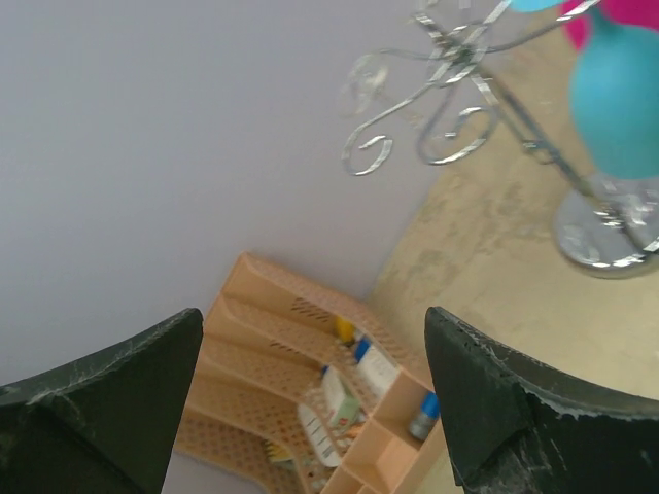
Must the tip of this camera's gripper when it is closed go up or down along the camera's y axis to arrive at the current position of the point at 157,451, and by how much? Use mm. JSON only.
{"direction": "down", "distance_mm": 31}

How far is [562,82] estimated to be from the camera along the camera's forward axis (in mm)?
628

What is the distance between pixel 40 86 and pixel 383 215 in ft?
1.821

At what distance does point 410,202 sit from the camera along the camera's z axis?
0.785m

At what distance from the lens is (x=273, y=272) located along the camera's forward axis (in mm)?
659

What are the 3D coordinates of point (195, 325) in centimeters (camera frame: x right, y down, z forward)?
(-5.0, 2.7, 14.3)

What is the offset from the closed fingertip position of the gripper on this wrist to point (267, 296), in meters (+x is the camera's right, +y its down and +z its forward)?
(-0.112, 0.057, 0.563)

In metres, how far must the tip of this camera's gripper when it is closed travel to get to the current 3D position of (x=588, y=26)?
0.270

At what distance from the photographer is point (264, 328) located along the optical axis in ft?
2.087

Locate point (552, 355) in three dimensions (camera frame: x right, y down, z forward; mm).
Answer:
(265, 128, 483)

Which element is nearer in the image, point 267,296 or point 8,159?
point 8,159

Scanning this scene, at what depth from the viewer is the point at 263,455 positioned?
72.8 centimetres

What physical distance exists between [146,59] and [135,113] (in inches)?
2.89

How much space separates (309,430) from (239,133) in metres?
0.529

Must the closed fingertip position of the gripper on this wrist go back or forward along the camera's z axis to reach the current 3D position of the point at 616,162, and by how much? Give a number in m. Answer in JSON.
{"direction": "forward", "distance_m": 0.155}

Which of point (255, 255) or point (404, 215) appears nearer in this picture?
point (255, 255)

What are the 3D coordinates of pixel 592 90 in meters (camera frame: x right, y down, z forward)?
(0.180, -0.112, 0.276)

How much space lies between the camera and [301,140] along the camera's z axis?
0.659 meters

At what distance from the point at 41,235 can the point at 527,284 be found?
2.206ft

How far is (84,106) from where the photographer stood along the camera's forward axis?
519 millimetres

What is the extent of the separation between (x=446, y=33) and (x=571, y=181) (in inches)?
7.87

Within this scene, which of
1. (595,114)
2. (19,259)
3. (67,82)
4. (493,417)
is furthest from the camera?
(19,259)

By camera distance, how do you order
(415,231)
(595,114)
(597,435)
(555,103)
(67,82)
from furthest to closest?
1. (415,231)
2. (555,103)
3. (67,82)
4. (595,114)
5. (597,435)

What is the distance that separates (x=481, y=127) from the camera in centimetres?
72.8

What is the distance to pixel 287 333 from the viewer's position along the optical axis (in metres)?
0.673

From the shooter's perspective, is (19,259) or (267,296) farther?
(267,296)

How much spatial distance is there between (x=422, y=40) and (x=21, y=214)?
67.0cm
